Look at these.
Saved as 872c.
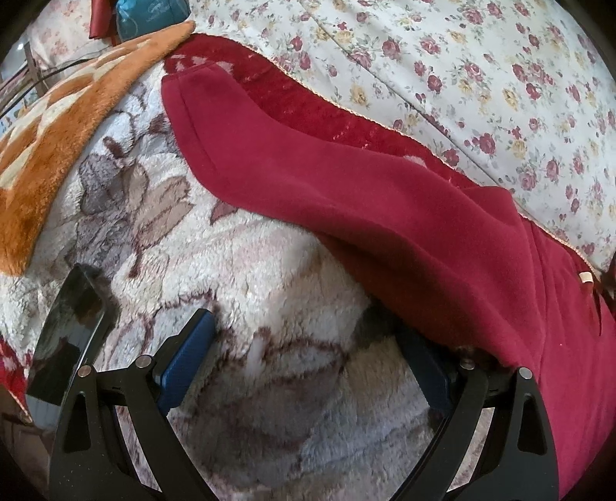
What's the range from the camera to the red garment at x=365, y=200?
About 136mm
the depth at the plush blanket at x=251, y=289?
About 123mm
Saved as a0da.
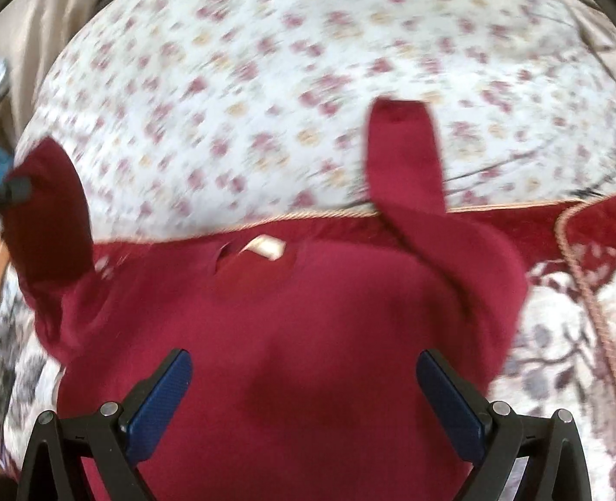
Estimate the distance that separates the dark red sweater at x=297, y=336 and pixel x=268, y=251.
About 112mm
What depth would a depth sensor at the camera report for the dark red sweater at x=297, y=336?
About 202mm
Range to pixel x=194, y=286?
About 262mm
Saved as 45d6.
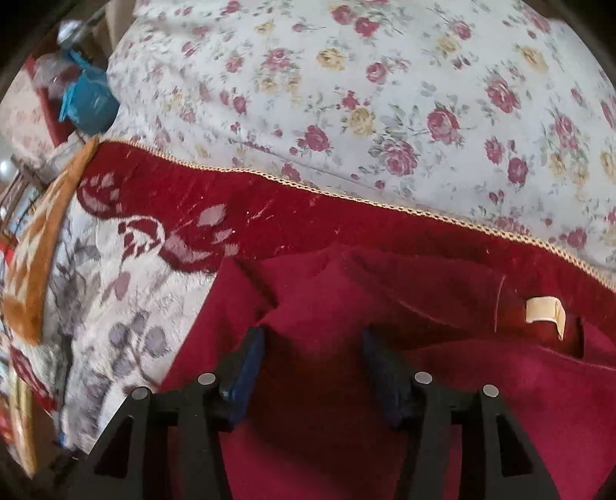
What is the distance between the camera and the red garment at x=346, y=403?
About 96mm
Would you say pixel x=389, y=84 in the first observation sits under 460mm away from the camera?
Yes
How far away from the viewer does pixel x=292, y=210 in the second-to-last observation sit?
About 352mm
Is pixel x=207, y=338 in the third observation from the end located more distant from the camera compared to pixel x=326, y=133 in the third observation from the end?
No
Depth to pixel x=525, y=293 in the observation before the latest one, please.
About 156mm
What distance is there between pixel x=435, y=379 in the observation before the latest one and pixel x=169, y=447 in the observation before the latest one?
About 185mm
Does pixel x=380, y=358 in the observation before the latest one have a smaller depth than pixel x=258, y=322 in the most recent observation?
No
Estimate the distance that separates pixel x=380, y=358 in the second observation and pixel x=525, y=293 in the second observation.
About 130mm
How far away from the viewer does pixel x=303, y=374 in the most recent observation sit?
About 107mm
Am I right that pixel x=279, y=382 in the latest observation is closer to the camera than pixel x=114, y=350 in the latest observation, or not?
Yes
